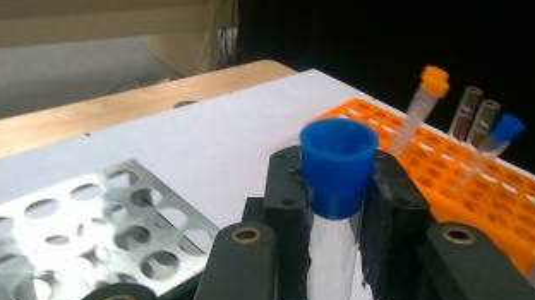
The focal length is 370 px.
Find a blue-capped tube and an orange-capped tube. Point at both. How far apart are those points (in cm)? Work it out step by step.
Blue-capped tube: pixel (338, 141), depth ≈ 9.5 cm
Orange-capped tube: pixel (434, 86), depth ≈ 32.4 cm
Gap in the image plane ≈ 13.2 cm
Depth gap = 32.4 - 9.5 = 22.9 cm
Straight-line distance = √(gap in the image plane² + depth gap²) = √(13.2² + 22.9²) = 26.4 cm
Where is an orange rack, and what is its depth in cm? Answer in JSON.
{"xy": [504, 203], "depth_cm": 33.7}
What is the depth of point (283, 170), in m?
0.096
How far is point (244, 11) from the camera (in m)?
1.435
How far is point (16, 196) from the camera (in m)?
0.300
